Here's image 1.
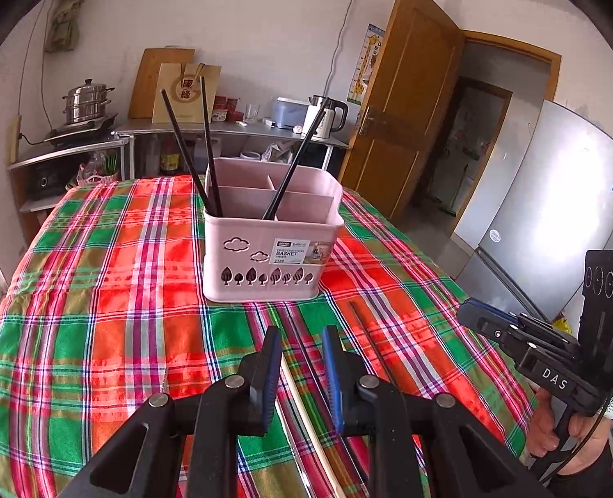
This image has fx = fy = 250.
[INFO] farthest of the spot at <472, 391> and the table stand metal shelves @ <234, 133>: table stand metal shelves @ <234, 133>
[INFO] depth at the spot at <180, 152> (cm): 124.3
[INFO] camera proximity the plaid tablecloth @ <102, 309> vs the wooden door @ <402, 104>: plaid tablecloth
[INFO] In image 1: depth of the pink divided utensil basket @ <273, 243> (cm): 25.3
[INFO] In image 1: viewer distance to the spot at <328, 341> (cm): 10.3
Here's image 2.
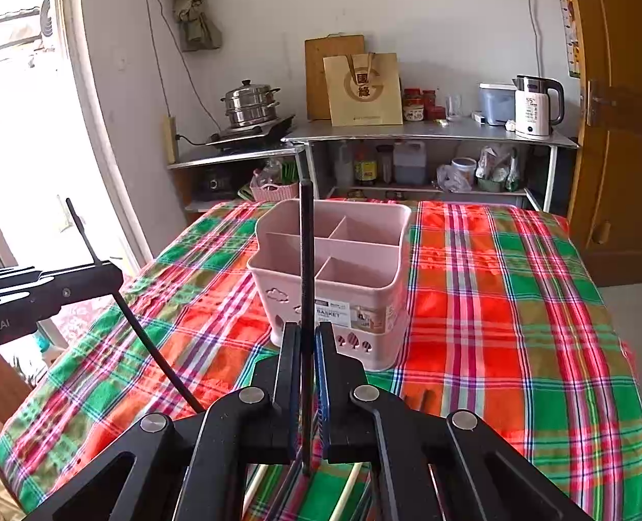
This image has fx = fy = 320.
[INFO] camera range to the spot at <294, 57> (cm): 138.5
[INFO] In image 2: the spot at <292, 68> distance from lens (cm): 142.5
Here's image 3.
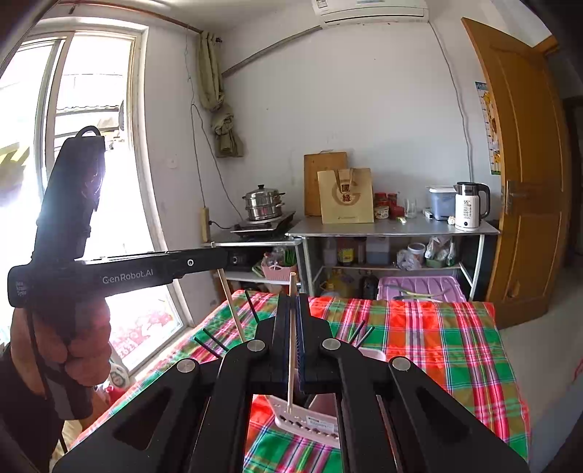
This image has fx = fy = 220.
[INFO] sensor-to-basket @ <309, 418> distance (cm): 21.7
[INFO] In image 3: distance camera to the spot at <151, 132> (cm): 104.5
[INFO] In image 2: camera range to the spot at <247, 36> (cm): 135.7
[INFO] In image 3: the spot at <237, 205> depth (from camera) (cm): 178.7
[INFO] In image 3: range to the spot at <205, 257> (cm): 16.7
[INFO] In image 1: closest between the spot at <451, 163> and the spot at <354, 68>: spot at <354, 68>
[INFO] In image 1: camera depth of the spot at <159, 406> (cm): 5.8
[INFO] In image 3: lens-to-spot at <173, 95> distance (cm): 111.1
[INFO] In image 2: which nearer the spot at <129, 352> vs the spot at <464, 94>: spot at <129, 352>
